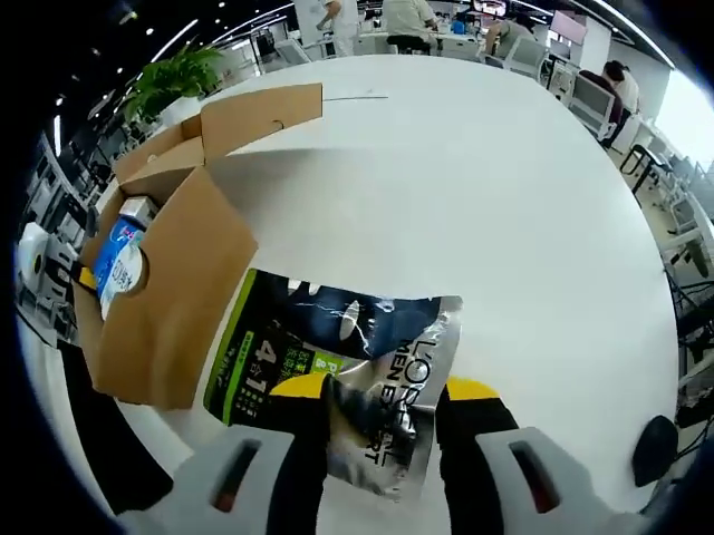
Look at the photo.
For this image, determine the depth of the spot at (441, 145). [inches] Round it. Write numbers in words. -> nine inches
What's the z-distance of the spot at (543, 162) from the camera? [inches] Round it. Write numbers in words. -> nine inches
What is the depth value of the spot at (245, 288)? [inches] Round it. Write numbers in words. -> six inches
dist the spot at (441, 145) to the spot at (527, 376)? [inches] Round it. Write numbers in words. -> ten inches
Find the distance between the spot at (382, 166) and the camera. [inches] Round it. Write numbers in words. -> nine inches
